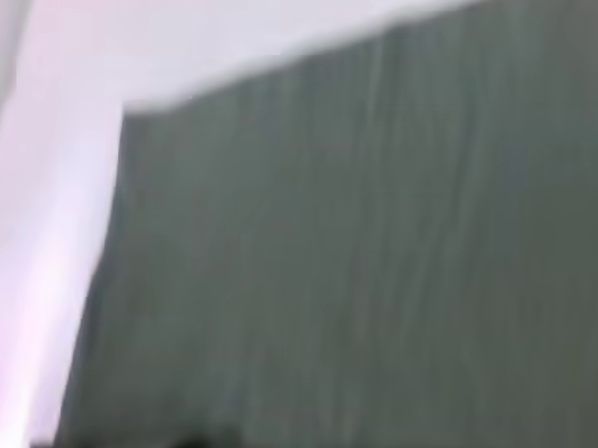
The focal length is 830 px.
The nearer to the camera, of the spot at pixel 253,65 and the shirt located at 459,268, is the shirt located at 459,268.
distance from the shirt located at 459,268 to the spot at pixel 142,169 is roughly 33 centimeters
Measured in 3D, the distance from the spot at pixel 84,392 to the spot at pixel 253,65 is 26 centimeters.
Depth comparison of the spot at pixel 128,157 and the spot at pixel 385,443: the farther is the spot at pixel 128,157.
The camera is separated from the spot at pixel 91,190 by 69 centimeters.
